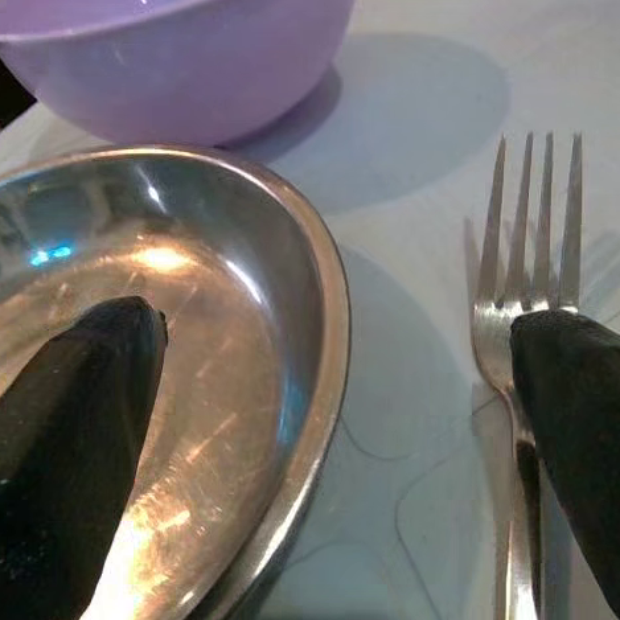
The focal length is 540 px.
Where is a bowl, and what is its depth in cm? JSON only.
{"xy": [194, 68], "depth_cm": 15.3}
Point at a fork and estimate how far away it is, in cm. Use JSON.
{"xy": [495, 312], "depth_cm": 13.3}
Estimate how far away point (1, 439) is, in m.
0.060
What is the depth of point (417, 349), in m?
0.133
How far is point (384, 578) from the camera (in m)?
0.100
